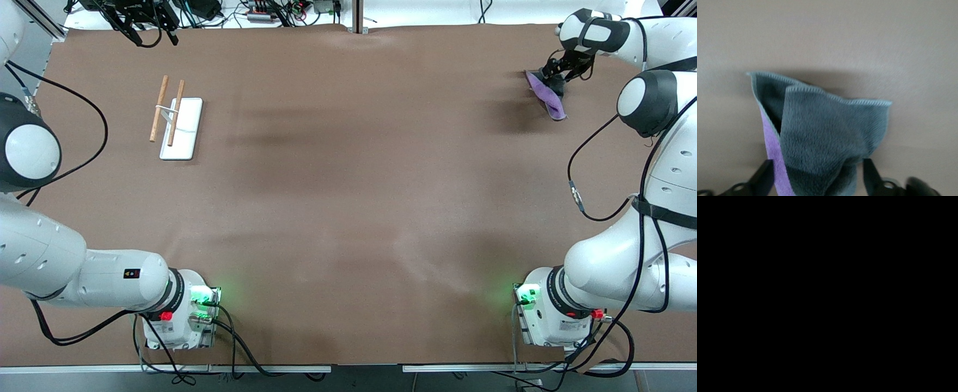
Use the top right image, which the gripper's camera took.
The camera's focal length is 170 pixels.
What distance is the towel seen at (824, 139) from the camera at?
As far as I can tell, the towel seen at (824, 139) is 13.7 centimetres from the camera.
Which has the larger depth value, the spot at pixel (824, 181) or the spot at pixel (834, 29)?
Of the spot at pixel (824, 181) and the spot at pixel (834, 29), the one sitting further away is the spot at pixel (834, 29).
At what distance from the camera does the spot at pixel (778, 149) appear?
The camera is separated from the spot at pixel (778, 149) by 16.7 centimetres.
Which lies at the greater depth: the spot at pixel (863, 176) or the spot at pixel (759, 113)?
Between the spot at pixel (863, 176) and the spot at pixel (759, 113), the more distant from the lens is the spot at pixel (759, 113).
